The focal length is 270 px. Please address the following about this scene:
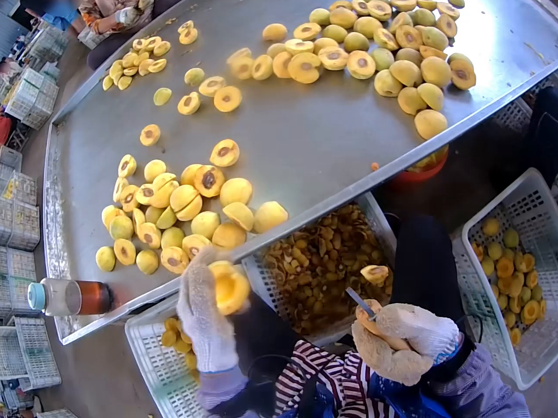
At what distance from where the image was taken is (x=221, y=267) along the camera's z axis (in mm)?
328

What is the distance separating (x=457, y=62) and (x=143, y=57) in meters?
1.005

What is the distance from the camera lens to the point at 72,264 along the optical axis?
714 mm

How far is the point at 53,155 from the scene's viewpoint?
0.902 m

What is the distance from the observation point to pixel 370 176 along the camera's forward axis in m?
0.447

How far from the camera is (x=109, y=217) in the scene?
0.607 meters

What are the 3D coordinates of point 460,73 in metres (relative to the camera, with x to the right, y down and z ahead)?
(0.413, -0.304, 0.440)

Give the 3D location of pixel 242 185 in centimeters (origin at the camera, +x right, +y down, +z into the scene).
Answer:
(-7.4, -4.7, 53.6)

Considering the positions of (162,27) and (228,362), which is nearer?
(228,362)

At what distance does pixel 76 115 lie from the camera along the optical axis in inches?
35.88

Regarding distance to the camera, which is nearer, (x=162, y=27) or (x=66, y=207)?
(x=66, y=207)

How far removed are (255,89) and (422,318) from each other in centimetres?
60.9

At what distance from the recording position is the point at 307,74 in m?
0.554

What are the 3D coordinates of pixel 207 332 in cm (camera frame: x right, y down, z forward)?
(-8.3, 14.7, 28.5)

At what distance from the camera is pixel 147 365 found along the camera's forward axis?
2.249ft

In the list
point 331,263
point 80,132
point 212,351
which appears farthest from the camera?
point 80,132

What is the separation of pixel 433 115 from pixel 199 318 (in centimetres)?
53.5

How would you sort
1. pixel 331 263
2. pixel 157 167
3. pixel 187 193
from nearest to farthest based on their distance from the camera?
pixel 187 193
pixel 157 167
pixel 331 263

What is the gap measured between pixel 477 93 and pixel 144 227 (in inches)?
33.29

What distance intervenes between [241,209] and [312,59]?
373mm

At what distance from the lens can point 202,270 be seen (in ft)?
0.968

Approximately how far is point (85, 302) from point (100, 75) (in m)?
0.995
